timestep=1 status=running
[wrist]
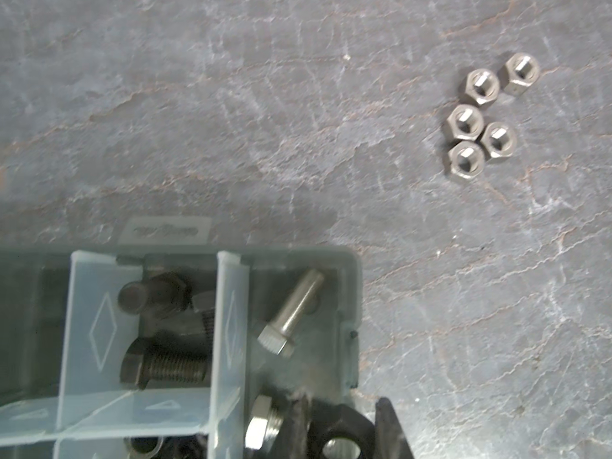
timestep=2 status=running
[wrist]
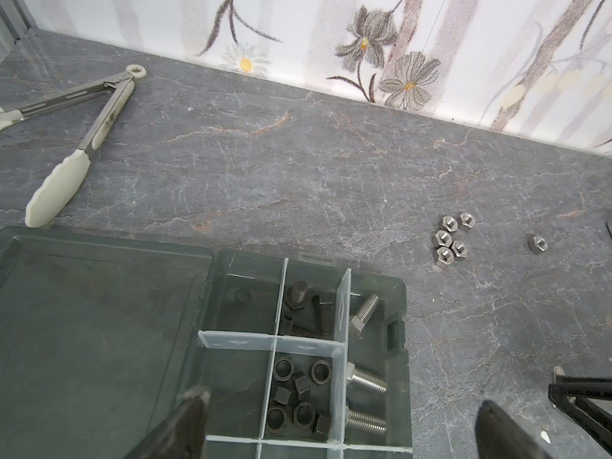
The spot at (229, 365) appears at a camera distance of 12 in.
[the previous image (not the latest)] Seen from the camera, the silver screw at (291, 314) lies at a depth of 7 in.
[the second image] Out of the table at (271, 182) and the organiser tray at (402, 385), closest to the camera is the organiser tray.
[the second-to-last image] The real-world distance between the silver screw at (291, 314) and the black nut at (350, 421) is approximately 4 in.
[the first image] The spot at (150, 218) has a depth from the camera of 8 in.
